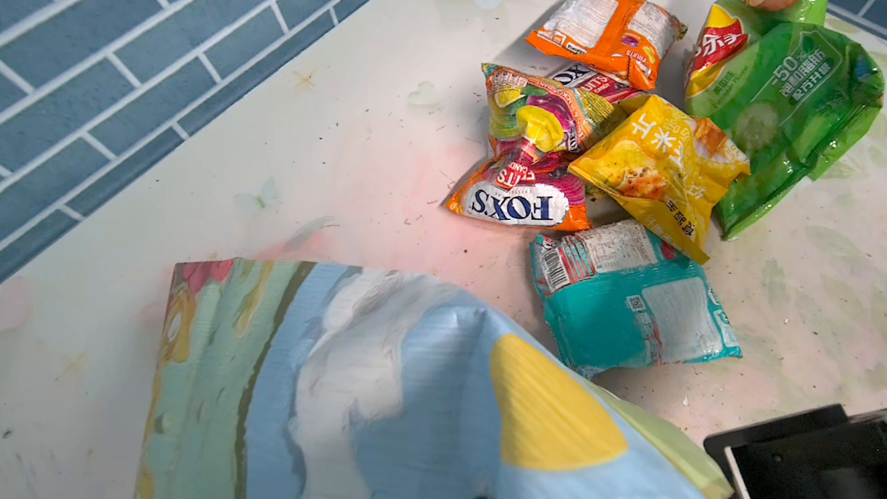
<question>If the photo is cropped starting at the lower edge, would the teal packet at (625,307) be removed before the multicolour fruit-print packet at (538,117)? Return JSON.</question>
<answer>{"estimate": "yes"}</answer>
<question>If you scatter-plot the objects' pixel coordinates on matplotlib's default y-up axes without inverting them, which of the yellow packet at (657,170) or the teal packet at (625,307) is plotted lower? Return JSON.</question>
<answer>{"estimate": "the yellow packet"}</answer>
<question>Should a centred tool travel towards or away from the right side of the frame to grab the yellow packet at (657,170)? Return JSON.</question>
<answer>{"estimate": "towards"}</answer>
